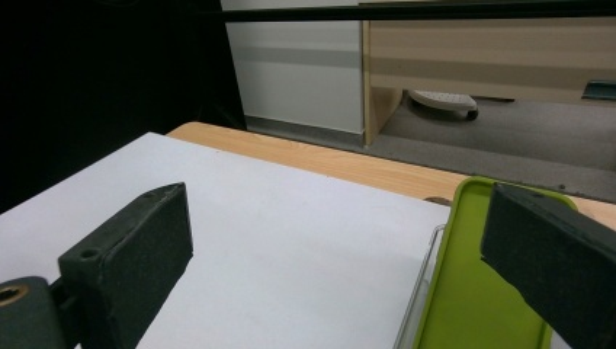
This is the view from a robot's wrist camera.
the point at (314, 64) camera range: 1.525 m
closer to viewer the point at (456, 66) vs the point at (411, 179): the point at (411, 179)
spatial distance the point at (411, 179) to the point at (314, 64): 1.209 m
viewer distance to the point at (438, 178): 0.444 m
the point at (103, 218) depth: 0.426 m
